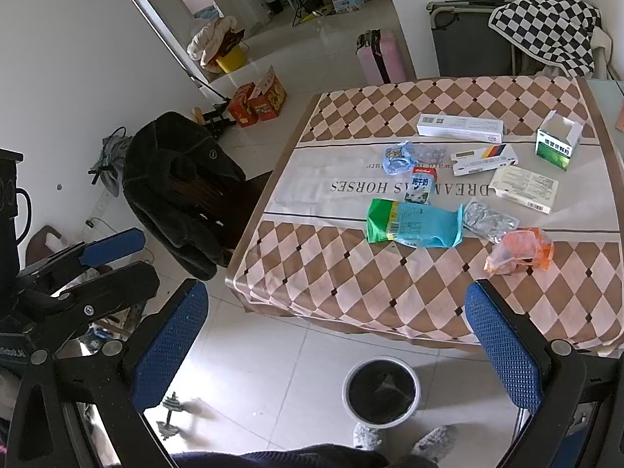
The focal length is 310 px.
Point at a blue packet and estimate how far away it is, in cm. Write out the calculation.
Pixel: (412, 224)
Edge pixels: (366, 220), (461, 228)
Size in the image = sqrt((461 - 366)^2 + (228 - 220)^2) = 95 px
Physical size: about 19.6 cm
Depth = focal length * physical size / size in the image = 310 * 19.6 / 95 = 64.0 cm
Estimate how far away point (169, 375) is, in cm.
7.9
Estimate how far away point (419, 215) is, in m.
0.615
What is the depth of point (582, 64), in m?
0.802
